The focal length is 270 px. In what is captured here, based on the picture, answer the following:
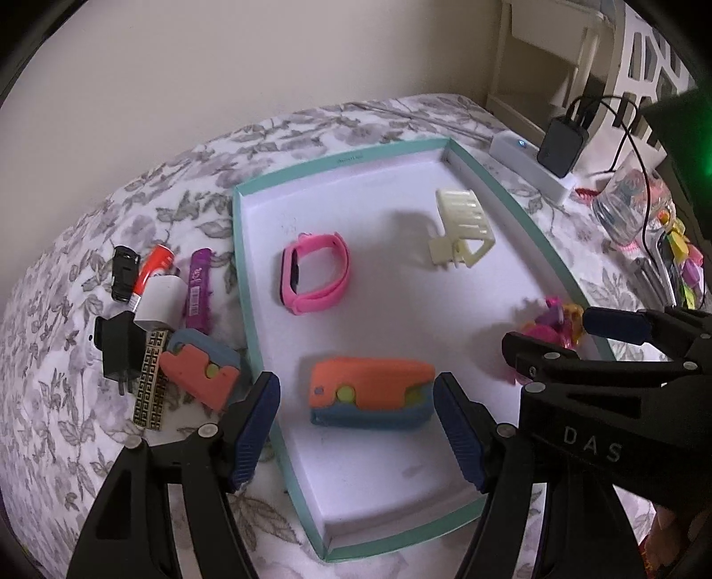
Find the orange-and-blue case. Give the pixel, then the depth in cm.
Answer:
(371, 396), 14.1 cm

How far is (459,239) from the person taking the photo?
155 mm

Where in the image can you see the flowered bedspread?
[66,392]

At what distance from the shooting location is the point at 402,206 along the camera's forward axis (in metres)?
0.230

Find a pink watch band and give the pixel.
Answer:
(314, 274)

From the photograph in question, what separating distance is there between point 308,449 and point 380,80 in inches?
20.48

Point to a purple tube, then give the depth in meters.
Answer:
(198, 290), 0.195 meters

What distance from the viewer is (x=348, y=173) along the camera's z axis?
248 mm

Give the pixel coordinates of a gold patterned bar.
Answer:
(151,382)

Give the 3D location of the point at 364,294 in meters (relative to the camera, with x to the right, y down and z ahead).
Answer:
(0.007, -0.008, 0.192)

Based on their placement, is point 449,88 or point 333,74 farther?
point 449,88

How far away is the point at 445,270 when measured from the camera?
0.650 ft

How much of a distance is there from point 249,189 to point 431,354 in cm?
21.1

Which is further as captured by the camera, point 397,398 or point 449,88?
point 449,88

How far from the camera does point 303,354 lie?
0.573ft

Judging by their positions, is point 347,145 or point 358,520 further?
point 347,145

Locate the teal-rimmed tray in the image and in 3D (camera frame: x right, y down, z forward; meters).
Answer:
(244, 284), at (-0.074, -0.014, 0.173)

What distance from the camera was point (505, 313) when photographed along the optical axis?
0.179 m

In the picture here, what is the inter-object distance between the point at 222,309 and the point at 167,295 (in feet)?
0.161

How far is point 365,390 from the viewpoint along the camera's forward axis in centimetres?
14.2

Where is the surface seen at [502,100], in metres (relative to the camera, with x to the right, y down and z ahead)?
(0.302, -0.421, 0.380)

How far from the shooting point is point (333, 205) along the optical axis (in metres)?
0.234

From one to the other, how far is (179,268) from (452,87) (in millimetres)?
552
